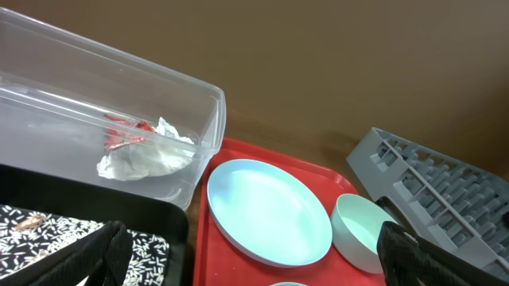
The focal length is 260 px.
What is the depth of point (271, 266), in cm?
29.3
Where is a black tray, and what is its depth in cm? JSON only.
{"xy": [37, 191], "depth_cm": 23.5}
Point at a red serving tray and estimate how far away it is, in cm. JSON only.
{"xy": [225, 268], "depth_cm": 26.8}
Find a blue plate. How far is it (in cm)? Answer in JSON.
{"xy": [269, 214], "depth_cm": 36.3}
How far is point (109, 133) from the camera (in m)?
0.252
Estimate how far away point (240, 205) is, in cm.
35.4
